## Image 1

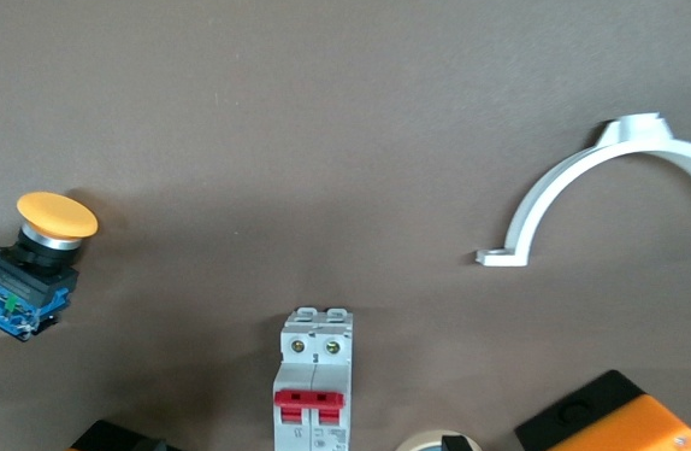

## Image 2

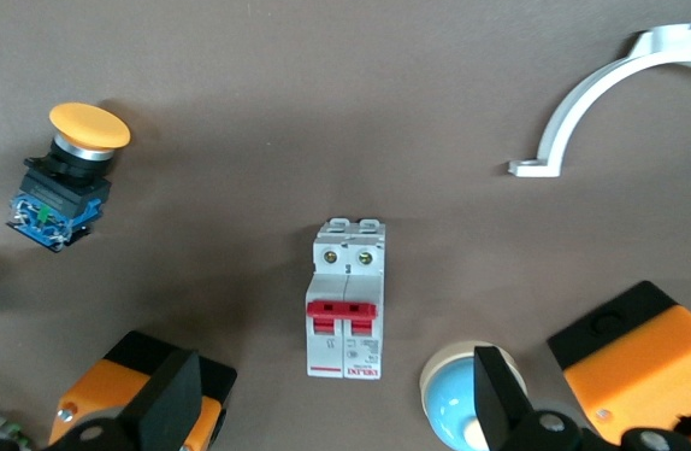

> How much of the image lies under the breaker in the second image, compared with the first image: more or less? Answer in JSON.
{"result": "more"}
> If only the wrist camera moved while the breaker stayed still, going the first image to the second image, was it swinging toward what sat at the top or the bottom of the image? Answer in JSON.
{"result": "the bottom"}
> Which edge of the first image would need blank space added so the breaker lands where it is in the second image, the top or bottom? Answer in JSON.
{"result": "bottom"}
